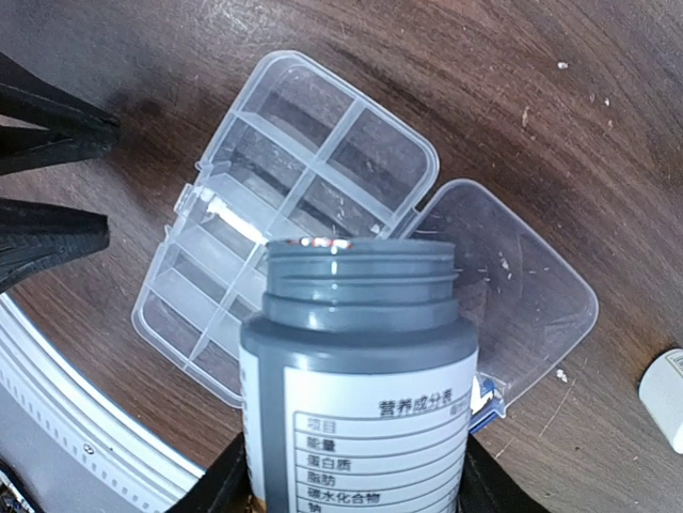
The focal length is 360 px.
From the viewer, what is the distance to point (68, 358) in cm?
18.1

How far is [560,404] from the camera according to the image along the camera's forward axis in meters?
0.137

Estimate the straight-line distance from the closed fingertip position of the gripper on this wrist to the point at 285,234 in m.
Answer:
0.077

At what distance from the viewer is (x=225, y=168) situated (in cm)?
12.7

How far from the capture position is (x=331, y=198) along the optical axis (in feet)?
0.408

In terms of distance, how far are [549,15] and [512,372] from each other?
139mm

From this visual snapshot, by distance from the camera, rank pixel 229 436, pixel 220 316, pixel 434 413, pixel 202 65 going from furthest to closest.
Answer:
pixel 229 436 > pixel 220 316 > pixel 202 65 > pixel 434 413

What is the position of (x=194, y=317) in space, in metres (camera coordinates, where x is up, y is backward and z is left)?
(-0.028, -0.149, 0.067)

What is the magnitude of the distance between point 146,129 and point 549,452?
242mm

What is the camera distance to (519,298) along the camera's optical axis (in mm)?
126

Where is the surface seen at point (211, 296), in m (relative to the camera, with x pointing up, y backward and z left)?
(-0.018, -0.144, 0.057)

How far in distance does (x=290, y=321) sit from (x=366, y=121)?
7.9cm

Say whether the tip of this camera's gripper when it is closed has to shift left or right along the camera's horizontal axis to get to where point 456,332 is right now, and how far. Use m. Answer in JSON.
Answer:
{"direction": "right", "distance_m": 0.018}

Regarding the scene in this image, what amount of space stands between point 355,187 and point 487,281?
0.058 m

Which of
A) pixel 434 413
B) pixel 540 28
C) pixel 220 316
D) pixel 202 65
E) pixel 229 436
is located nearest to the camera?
pixel 434 413

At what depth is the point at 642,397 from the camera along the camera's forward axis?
124 millimetres

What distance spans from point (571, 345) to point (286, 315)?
0.127 metres

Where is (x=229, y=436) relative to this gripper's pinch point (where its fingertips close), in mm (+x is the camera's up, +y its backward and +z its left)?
(-44, -80, 65)

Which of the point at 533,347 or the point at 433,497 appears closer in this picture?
the point at 433,497

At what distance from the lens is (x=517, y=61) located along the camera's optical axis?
101mm

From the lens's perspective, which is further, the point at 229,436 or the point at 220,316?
the point at 229,436

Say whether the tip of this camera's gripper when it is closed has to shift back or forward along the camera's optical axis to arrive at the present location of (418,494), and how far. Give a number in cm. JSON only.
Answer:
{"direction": "back", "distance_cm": 3.8}

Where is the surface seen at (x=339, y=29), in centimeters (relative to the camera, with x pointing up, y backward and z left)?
(7.6, -10.8, 0.2)

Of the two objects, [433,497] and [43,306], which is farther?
[43,306]

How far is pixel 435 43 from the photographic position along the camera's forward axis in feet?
0.343

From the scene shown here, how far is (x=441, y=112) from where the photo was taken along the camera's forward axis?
111 millimetres
